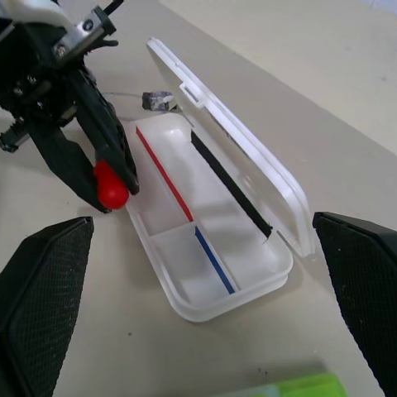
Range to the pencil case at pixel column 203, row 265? about 22.0 centimeters
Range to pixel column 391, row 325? about 6.8 centimeters
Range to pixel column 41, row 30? about 16.2 centimeters
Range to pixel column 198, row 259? about 22.3 centimeters
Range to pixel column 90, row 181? about 19.1 centimeters
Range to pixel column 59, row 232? about 8.0 centimeters
